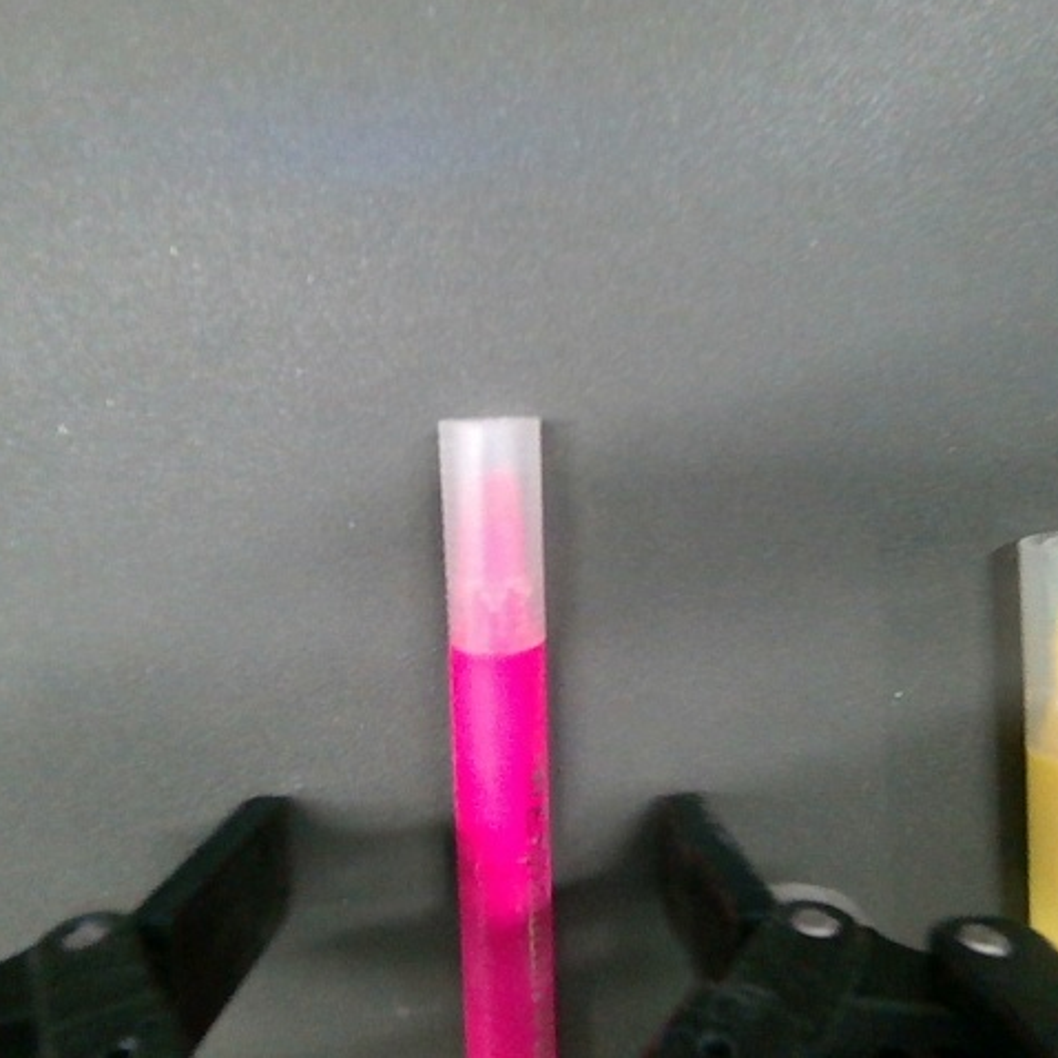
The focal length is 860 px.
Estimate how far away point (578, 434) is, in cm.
13.6
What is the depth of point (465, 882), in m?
0.141
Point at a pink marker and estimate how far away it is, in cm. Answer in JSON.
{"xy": [496, 749], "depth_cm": 13.3}
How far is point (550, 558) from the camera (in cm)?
13.9
